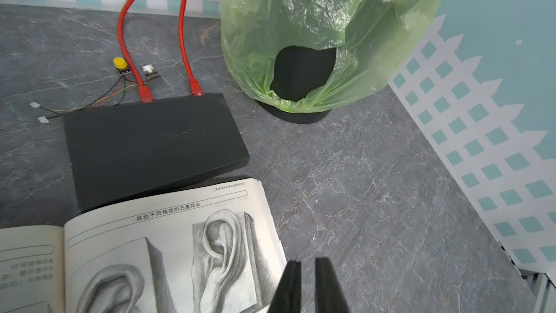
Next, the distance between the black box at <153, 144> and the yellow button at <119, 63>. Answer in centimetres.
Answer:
11.9
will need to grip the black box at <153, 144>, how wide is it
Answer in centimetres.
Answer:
10.2
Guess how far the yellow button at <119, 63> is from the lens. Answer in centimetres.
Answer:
26.9
